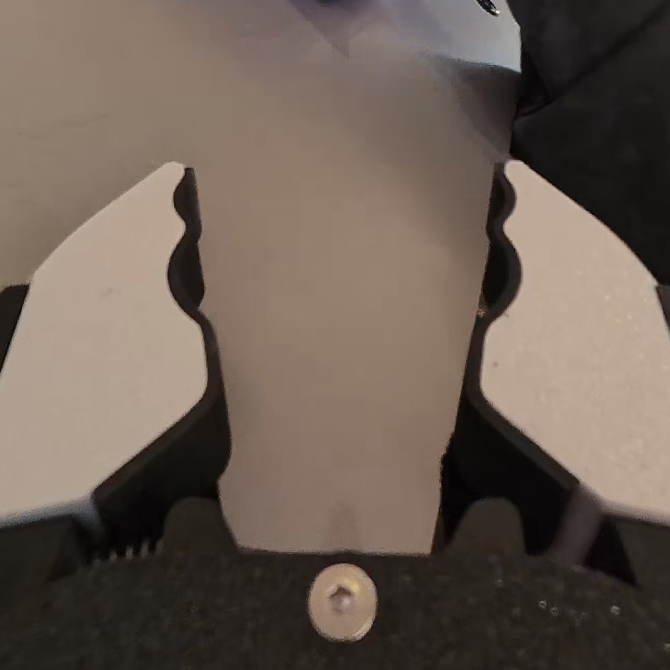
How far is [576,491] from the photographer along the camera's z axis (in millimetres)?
66

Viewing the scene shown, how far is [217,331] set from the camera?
0.22m

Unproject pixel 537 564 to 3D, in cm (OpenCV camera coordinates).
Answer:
(1.8, 2.0, 5.7)

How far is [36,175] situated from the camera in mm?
197

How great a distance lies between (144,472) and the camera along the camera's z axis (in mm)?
70

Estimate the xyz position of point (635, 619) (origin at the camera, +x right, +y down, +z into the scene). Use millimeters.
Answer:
(25, 23, 54)

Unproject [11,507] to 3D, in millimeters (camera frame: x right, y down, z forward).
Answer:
(-34, 17, 67)

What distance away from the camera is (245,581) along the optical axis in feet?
0.19

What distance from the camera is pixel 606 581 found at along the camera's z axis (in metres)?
0.06

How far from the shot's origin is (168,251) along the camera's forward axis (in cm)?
9.6

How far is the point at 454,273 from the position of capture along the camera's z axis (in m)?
0.31

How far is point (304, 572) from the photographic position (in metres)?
0.06
